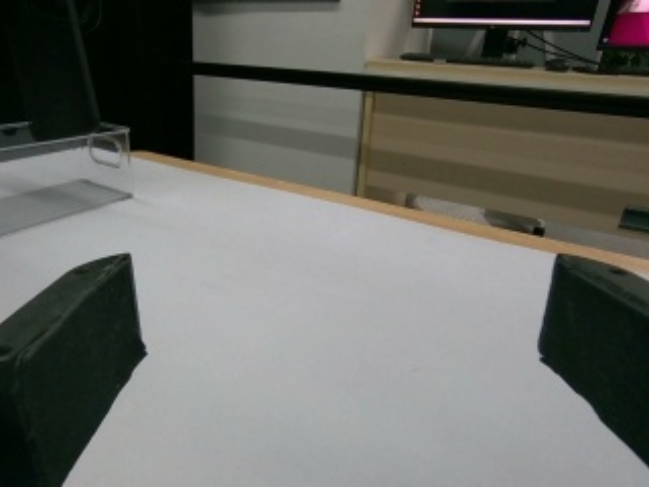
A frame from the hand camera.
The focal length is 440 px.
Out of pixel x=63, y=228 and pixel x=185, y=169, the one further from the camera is pixel x=185, y=169.
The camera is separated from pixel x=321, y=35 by 1.474 m.
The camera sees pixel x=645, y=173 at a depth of 1.237 m.
